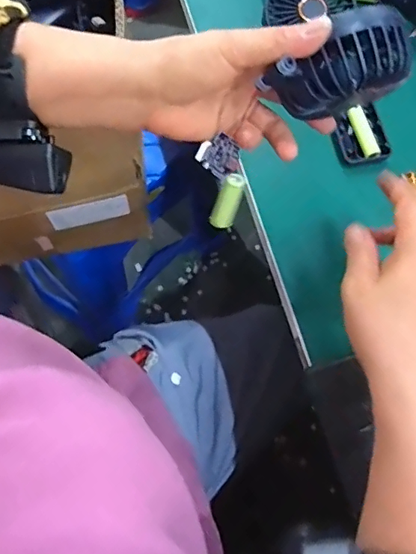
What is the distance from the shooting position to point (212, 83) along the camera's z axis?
0.27m

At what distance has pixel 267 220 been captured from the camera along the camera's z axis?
431mm

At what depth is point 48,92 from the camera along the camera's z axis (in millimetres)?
270

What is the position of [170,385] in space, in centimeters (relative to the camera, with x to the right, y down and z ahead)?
(-3.9, 10.6, 55.5)

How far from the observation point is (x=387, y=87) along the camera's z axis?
303 mm

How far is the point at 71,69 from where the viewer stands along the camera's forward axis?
0.26m

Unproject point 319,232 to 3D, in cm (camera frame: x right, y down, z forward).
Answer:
(9.9, -4.4, 43.3)

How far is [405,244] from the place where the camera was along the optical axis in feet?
0.94

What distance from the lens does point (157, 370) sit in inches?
21.76

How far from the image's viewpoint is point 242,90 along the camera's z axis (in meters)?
0.32

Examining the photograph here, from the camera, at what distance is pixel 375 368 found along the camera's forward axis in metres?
0.27

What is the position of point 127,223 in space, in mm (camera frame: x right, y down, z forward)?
(-92, -68, 567)

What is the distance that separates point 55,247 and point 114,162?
18.1cm
